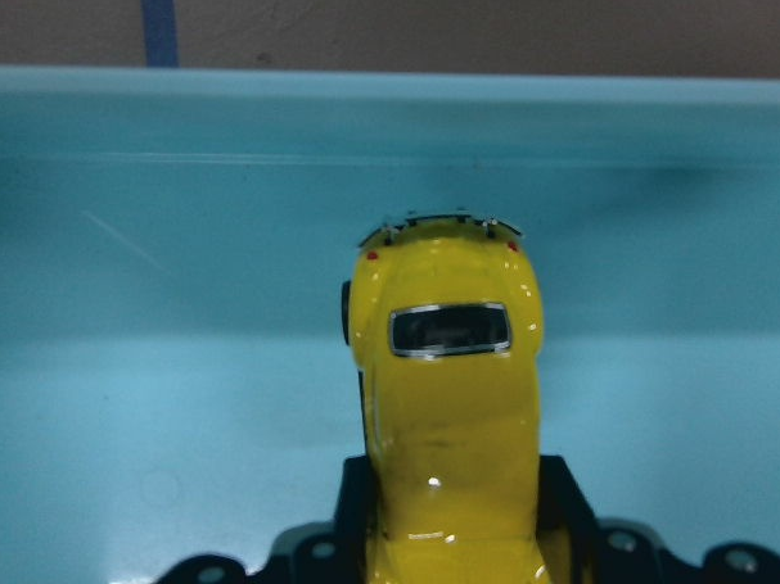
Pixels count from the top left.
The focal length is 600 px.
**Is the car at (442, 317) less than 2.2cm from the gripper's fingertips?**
No.

